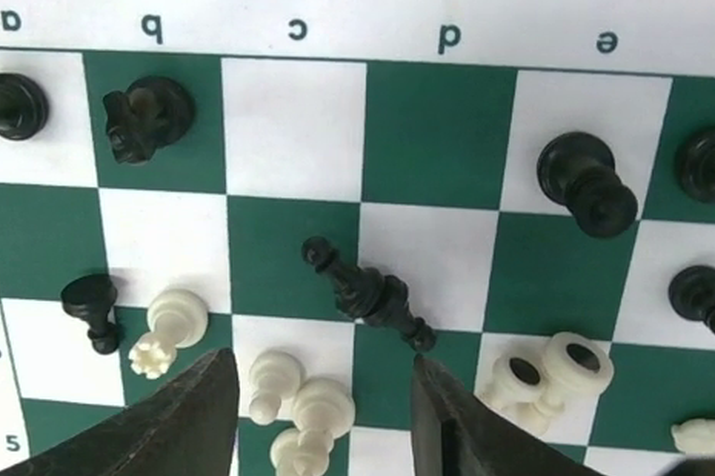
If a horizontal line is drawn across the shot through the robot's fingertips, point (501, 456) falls below it.
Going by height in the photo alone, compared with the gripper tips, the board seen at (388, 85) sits higher.
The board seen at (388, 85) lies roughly 7.3 centimetres from the fingertips.
